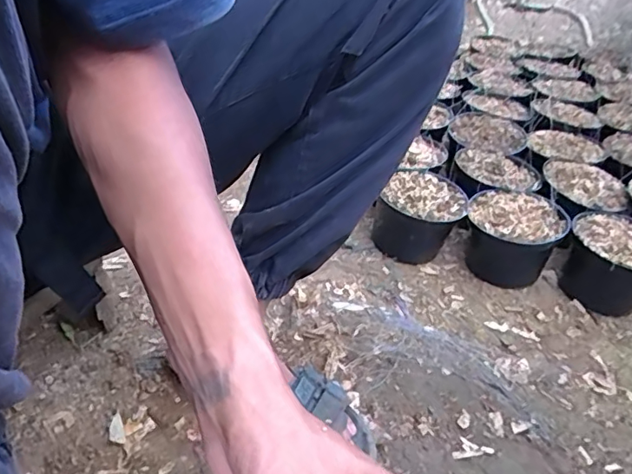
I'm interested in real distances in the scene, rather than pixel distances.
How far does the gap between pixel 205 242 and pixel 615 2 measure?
2695 mm

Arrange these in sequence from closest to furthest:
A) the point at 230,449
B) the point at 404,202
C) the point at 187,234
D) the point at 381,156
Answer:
the point at 230,449
the point at 187,234
the point at 381,156
the point at 404,202

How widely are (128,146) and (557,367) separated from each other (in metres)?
0.65

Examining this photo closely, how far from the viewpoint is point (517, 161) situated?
978mm

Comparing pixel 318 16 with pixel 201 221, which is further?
pixel 318 16

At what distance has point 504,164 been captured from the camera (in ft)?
3.16

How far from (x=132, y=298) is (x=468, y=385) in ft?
1.52

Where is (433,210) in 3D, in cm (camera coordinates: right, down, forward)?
(17.8, -4.0, 81.4)

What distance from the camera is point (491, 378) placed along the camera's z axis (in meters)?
0.70

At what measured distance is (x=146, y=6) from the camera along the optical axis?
309 mm

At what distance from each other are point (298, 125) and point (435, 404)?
399mm

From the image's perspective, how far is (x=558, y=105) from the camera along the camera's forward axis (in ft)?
3.92

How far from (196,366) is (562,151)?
3.070ft

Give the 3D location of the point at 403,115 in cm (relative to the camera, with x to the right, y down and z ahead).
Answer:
(7.6, -10.7, 46.8)

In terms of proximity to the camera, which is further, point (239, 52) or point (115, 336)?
point (115, 336)

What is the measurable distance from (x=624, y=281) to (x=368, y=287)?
0.36 meters

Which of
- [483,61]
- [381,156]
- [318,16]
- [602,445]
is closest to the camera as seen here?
[318,16]

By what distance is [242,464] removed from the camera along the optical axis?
9.69 inches

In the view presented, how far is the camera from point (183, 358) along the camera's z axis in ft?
0.94

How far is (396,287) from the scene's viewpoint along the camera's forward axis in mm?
812

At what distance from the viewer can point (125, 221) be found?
0.32 m

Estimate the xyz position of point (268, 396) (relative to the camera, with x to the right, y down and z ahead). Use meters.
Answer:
(-0.024, 0.079, 0.260)

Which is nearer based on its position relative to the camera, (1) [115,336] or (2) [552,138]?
(1) [115,336]
